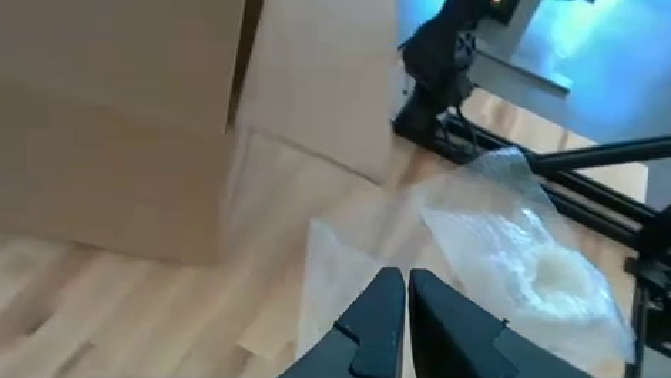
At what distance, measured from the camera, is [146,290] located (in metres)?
0.501

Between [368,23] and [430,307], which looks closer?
[430,307]

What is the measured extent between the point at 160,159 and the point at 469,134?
0.449m

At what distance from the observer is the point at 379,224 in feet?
1.939

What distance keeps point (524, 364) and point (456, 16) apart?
54.1cm

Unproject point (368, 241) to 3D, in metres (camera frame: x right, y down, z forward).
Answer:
(0.042, 0.066, 0.574)

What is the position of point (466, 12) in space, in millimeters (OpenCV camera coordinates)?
(151, -203, 530)

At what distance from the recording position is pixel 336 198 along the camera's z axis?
23.91 inches

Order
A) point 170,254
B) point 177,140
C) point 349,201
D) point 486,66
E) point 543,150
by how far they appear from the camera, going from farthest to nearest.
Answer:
point 486,66, point 543,150, point 349,201, point 170,254, point 177,140

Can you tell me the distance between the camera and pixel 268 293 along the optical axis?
517mm

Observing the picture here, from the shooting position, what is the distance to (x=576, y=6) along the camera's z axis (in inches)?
100.23

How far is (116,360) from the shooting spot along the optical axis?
0.456m

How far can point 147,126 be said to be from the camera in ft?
1.235

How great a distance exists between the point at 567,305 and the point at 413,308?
1.350ft

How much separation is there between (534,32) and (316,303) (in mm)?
2275

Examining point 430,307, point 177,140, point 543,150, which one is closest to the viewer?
point 430,307

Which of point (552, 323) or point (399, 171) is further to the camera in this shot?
point (399, 171)

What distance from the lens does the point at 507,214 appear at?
627 millimetres

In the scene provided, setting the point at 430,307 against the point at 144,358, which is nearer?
the point at 430,307

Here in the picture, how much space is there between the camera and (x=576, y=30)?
2390mm

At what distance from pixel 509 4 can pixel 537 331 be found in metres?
1.935

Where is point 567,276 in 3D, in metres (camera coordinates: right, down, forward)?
(0.235, 0.088, 0.447)

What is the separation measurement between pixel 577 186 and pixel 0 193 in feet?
2.304
